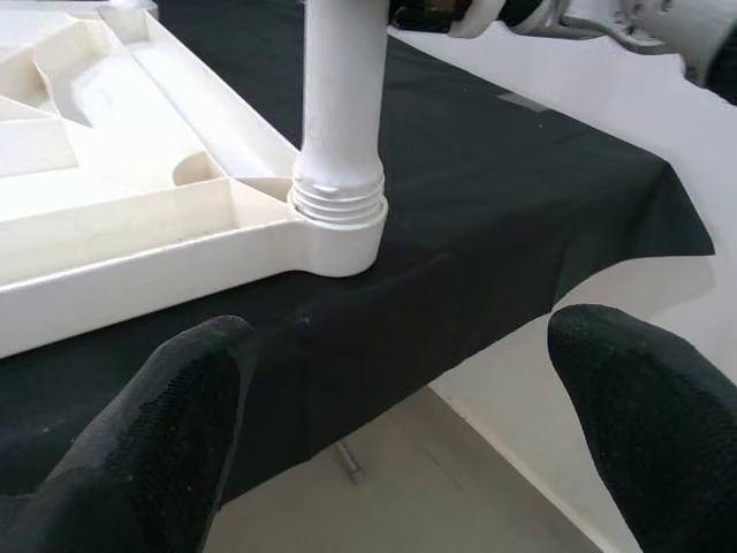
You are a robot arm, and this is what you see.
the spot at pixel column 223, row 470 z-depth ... 8.1 centimetres.
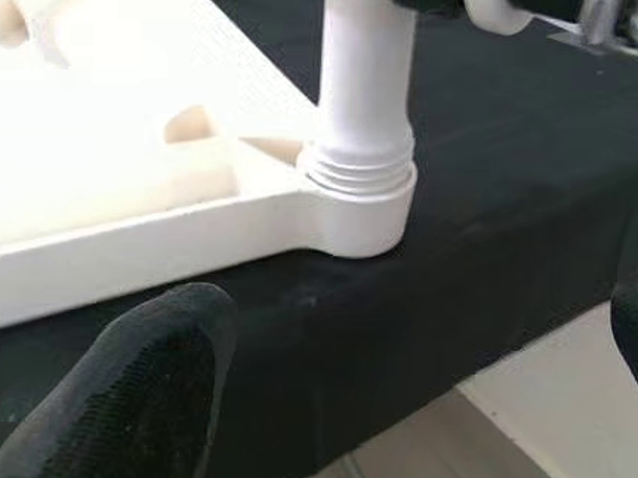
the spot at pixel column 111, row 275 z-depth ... 26.4 centimetres.
